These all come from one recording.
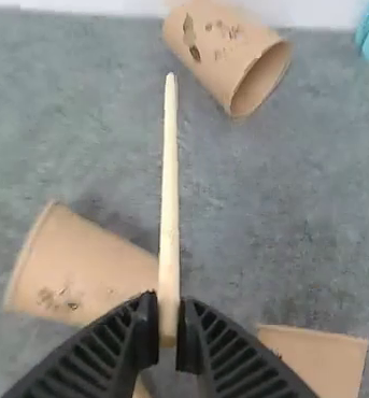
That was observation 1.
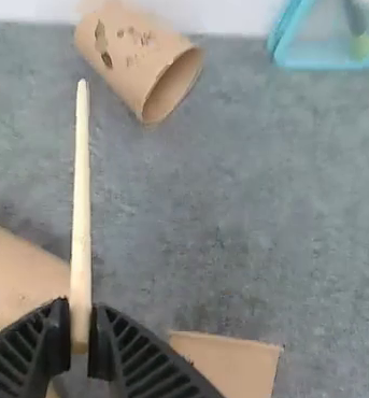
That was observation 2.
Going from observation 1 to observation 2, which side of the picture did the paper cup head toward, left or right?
Left

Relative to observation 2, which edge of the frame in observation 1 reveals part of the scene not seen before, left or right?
Left

